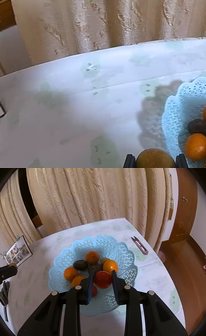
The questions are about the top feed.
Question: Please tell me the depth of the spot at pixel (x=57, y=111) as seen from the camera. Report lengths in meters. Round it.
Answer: Close to 0.35 m.

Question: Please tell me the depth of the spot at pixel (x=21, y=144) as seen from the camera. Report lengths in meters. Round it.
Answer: Close to 0.31 m.

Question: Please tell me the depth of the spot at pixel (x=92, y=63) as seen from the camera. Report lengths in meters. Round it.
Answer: Close to 0.43 m.

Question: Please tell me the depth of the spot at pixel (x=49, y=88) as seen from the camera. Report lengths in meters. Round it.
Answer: Close to 0.40 m.

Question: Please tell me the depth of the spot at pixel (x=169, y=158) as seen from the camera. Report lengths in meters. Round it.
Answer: Close to 0.10 m.

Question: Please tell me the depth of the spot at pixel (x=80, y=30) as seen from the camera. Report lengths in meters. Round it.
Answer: Close to 0.56 m.

